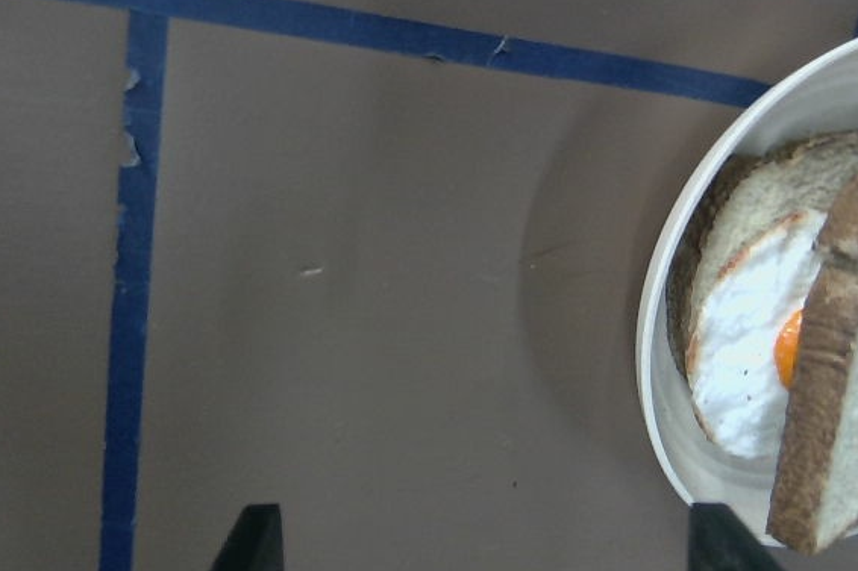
the fried egg forward offset from the gripper tips along the tool axis: 0.090 m
three-part end effector move to the round off-white plate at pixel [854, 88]: Right 0.133 m / up 0.111 m / forward 0.093 m
the fried egg L/R of the jaws: Right
